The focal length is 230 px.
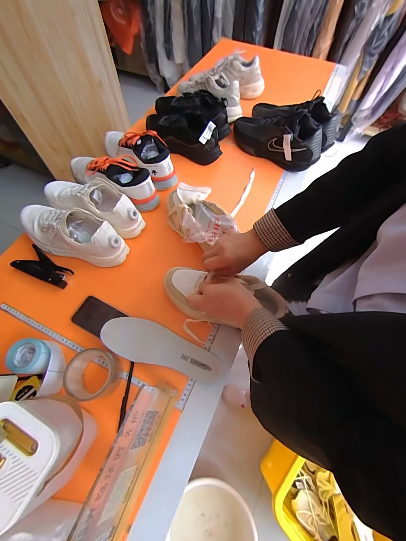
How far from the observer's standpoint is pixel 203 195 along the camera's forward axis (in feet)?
1.951

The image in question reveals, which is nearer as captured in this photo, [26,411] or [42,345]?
[26,411]

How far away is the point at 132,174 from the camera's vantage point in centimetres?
64.4

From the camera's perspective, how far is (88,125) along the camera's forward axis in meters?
1.630

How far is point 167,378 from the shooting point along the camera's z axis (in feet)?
1.547

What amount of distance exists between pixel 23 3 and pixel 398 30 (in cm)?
204.8

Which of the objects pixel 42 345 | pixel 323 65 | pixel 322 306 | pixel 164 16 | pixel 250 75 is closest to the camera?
pixel 322 306

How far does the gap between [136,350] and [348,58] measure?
87.87 inches

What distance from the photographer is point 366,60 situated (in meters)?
1.493

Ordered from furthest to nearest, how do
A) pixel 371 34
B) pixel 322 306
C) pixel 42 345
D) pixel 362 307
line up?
pixel 371 34, pixel 42 345, pixel 322 306, pixel 362 307

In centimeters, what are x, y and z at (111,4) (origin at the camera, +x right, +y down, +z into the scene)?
(-70.0, -203.9, 174.7)

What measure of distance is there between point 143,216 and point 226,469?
113.0 centimetres

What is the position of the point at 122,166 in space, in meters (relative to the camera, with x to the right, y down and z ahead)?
(-0.216, -0.280, 0.612)

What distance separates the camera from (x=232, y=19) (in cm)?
163.7

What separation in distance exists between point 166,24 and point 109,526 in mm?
2626

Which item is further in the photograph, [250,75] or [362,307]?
[250,75]

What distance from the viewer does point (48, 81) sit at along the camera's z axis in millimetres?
1314

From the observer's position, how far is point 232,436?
3.503 feet

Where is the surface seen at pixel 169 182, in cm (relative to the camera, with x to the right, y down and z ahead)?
(-10.0, -26.3, 68.0)

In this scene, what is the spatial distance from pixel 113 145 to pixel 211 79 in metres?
0.399

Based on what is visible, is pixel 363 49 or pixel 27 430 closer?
pixel 27 430

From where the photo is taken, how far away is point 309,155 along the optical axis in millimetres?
681

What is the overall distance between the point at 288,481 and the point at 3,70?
6.846 ft
